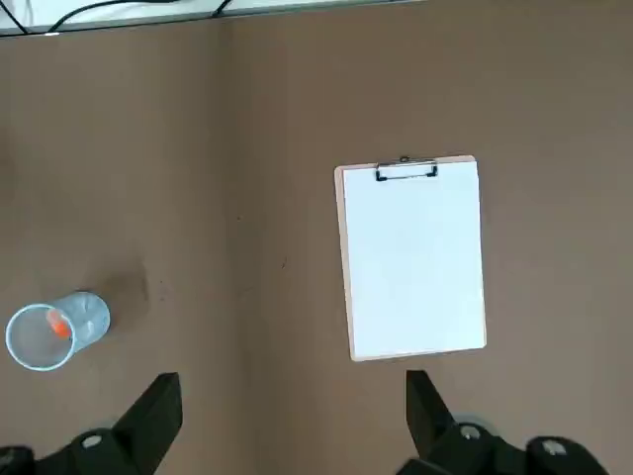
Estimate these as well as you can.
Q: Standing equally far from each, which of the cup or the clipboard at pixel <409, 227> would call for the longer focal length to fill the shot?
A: the cup
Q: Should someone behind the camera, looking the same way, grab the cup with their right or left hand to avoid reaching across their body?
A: left
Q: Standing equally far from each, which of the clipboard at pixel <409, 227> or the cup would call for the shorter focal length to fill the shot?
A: the clipboard
